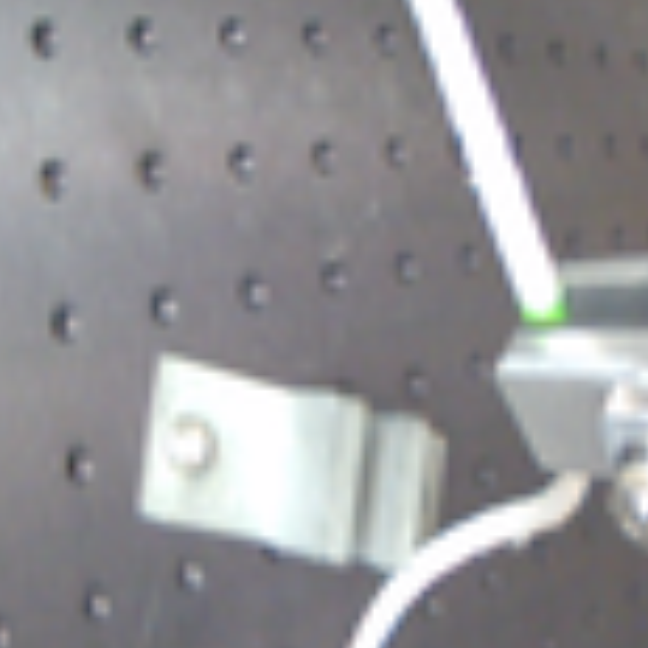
Input: Give me the depth of point (206, 517). Round it. Answer in a sentence.
Output: I'd estimate 8 inches.
Input: Please report the distance between the lens and point (416, 324). Round it. Tell me briefly.
Output: 10 inches or so.
Input: Distance between point (366, 164) and point (29, 424) please
Round it. Answer in a sentence.
Output: The distance is about 4 inches.
